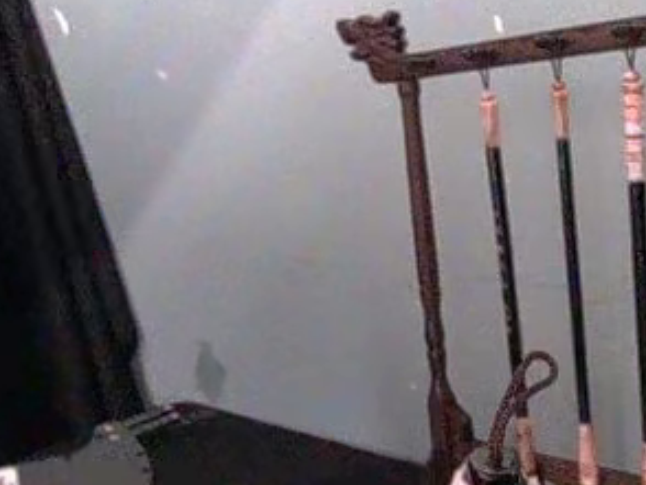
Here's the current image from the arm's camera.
### quick q: pixel x=629, y=77 under 0.3m from the cam?
no

### quick q: pixel x=429, y=314 under 1m from the cam?
yes

### quick q: pixel x=190, y=339 under 2m from the cam?
yes

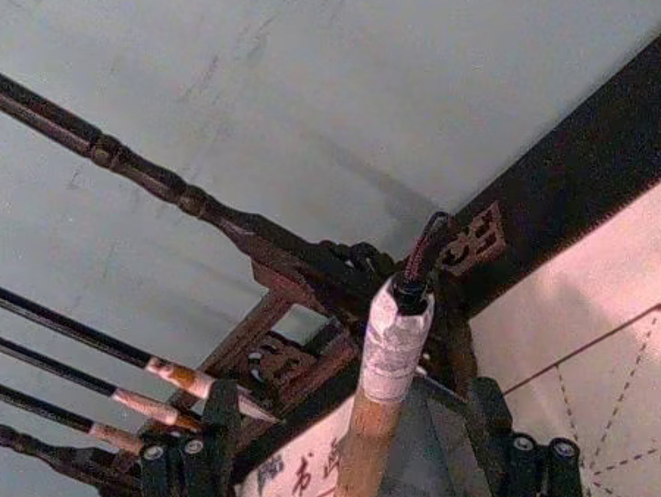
### quick q: pixel x=121, y=90 under 0.4m from the cam?
yes

### quick q: pixel x=93, y=71 under 0.5m from the cam?
yes

### quick q: pixel x=357, y=443 under 0.1m from the cam?
no

